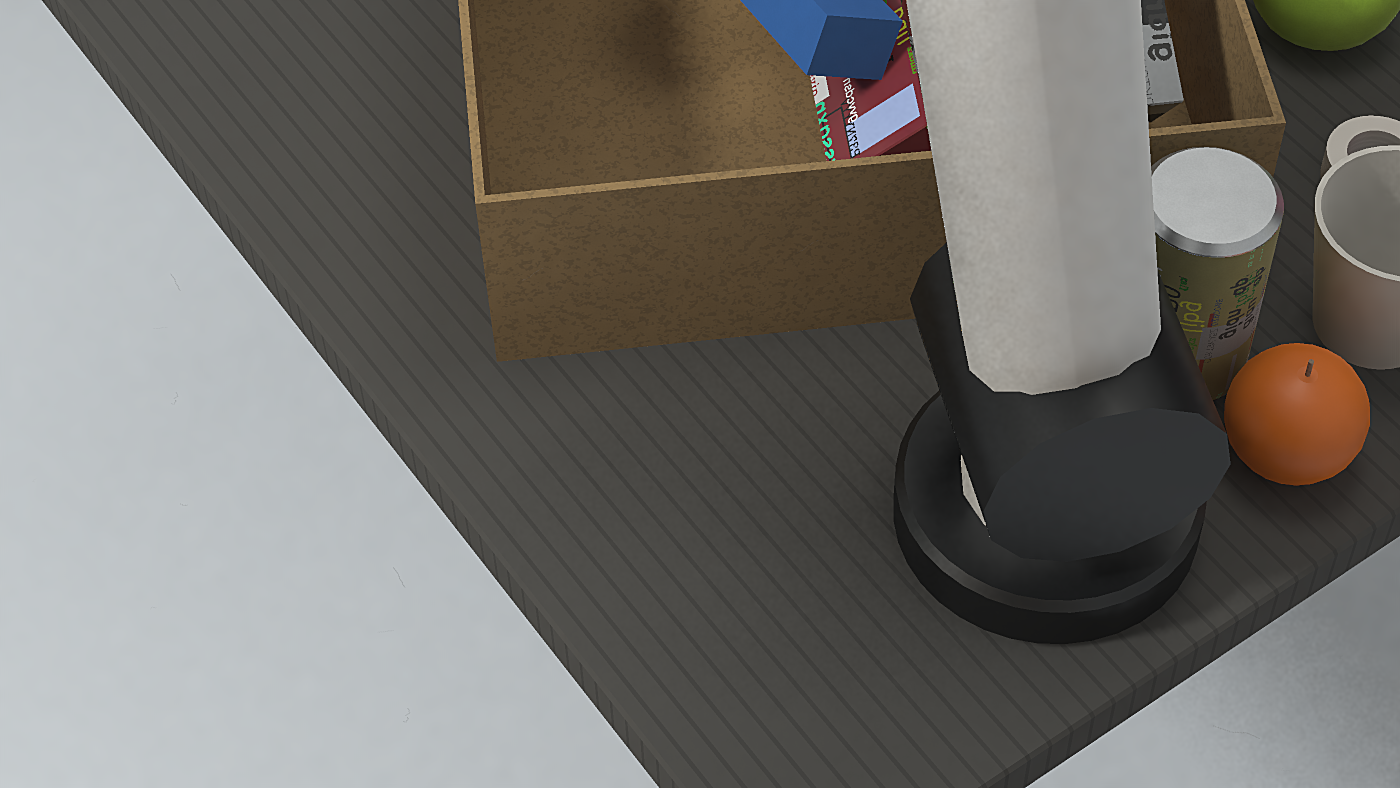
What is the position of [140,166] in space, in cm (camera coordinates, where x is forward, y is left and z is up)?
(240.0, 51.3, 20.9)

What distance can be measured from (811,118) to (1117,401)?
1.195 feet

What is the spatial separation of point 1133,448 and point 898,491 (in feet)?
0.483

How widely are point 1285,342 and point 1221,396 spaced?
52mm

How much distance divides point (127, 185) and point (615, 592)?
1.295m

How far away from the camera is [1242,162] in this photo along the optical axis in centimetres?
120.7

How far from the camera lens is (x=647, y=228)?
1232 millimetres

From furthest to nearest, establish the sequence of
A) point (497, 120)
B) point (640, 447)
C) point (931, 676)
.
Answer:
point (497, 120), point (640, 447), point (931, 676)

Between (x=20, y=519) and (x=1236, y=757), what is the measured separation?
39.52 inches

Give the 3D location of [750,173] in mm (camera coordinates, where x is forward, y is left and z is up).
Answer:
(1212, -23, 102)

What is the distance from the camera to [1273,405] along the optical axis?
1.206 m

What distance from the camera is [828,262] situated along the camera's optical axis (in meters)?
1.268

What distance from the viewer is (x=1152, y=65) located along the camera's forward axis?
1.270m

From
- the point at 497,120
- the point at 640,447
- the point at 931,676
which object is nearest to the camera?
the point at 931,676

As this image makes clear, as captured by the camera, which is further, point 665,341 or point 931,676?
point 665,341

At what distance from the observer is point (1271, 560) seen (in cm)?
122.2

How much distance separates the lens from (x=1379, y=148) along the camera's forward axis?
1.262 metres

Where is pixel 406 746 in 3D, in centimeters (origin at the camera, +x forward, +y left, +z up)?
(203.5, 22.8, -27.4)

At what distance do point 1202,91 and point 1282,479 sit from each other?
0.236 metres

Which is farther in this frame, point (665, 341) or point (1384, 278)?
point (665, 341)

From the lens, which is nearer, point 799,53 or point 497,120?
point 799,53

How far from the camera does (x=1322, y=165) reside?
1.358 meters

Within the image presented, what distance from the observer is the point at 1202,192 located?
119.7 cm
